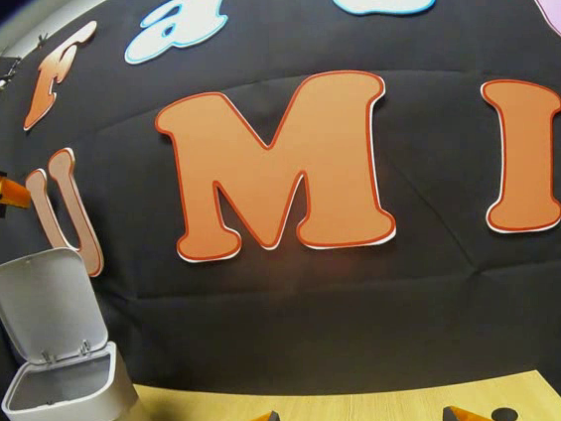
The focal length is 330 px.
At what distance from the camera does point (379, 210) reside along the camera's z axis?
1.635 feet

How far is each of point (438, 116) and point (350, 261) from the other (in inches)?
12.65

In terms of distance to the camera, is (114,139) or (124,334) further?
(124,334)

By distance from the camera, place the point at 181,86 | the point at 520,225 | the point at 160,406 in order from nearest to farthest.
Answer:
the point at 520,225, the point at 181,86, the point at 160,406

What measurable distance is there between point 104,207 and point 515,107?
79.7 cm

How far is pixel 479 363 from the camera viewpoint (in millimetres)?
494

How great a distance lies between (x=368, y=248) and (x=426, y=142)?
0.227 m

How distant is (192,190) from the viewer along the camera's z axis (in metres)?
0.538

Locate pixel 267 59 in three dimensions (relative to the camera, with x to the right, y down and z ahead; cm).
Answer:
(-3.9, -30.6, 49.8)

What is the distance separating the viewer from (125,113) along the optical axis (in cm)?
55.6

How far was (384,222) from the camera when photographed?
1.641 ft

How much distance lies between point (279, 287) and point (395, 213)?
25.0cm

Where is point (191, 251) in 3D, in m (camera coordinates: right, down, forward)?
(-0.166, 0.078, 0.561)

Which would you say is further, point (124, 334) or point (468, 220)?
point (124, 334)

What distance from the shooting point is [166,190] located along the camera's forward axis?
55.0cm

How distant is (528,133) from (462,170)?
0.164 m

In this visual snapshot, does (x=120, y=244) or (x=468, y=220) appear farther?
(x=120, y=244)

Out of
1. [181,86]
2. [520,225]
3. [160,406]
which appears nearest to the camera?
[520,225]

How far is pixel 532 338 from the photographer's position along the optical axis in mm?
460

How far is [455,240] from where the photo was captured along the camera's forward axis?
0.483 metres

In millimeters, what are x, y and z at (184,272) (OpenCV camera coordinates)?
(-188, 124, 576)

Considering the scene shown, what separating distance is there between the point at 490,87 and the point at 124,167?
0.675 metres

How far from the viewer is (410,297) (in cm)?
51.0
